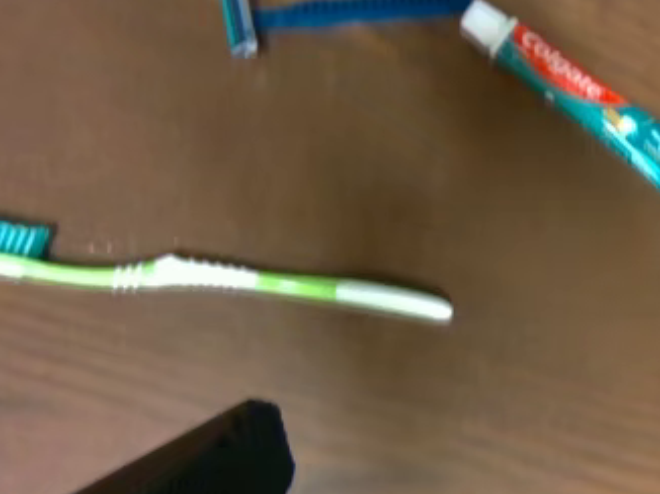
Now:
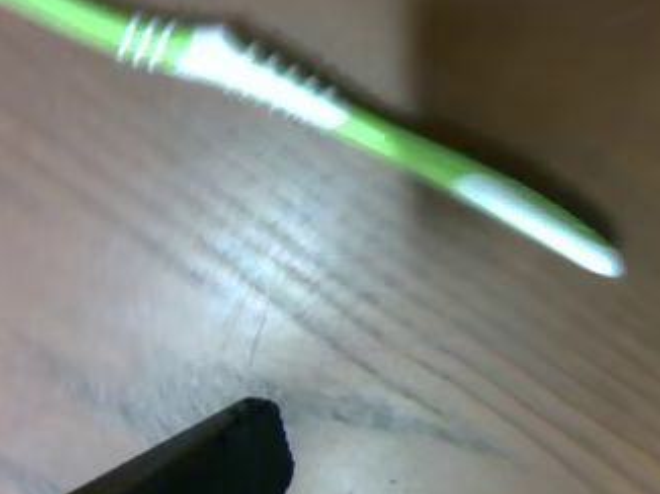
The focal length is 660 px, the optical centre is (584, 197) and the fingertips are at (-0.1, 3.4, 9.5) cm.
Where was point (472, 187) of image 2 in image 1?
[345, 289]
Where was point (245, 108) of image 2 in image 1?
[195, 297]
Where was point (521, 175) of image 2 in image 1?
[377, 278]
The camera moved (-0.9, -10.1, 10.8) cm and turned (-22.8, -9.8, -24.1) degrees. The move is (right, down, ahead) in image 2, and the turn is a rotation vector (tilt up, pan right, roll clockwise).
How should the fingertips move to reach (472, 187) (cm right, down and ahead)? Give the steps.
Match in image 1: (345, 289)
Lens distortion: small
Without the rotation = (345, 289) rotated by (22.8, 9.8, 24.1) degrees = (495, -54)
Shift in y = -54 - 187 = -241 px
Pixels from centre = -54 - 197 = -251 px
Depth = (focal length * move down - pixels from centre * move ahead) / shift = (660 * (-10.1) - (-251) * 10.8) / (-241) = (-6666 - (-2710.8)) / (-241) = -3955.2 / (-241) = 16.4 cm
Right of the camera = (x - centre x) * depth / focal length = (472 - 584) * 16.4 / 660 = -2.8 cm
Down from the camera = (y - centre y) * depth / focal length = (187 - 197) * 16.4 / 660 = -0.2 cm
From the fingertips = (right, down, depth) - fingertips = (-2.8, -0.2, 16.4) - (-0.1, 3.4, 9.5) = (-2.7, -3.6, 6.9) cm
Between the fingers? no
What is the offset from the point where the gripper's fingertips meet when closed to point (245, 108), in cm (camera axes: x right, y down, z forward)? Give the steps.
Match in image 1: (195, 297)
Lens distortion: small
Without the rotation = (195, 297) rotated by (22.8, 9.8, 24.1) degrees = (361, -104)
Shift in y = -104 - 108 = -212 px
Pixels from centre = -104 - 197 = -301 px
Depth = (focal length * move down - pixels from centre * move ahead) / shift = (660 * (-10.1) - (-301) * 10.8) / (-212) = (-6666 - (-3250.8)) / (-212) = -3415.2 / (-212) = 16.1 cm
Right of the camera = (x - centre x) * depth / focal length = (245 - 584) * 16.1 / 660 = -8.3 cm
Down from the camera = (y - centre y) * depth / focal length = (108 - 197) * 16.1 / 660 = -2.2 cm
From the fingertips = (right, down, depth) - fingertips = (-8.3, -2.2, 16.1) - (-0.1, 3.4, 9.5) = (-8.2, -5.6, 6.6) cm
Between the fingers? no
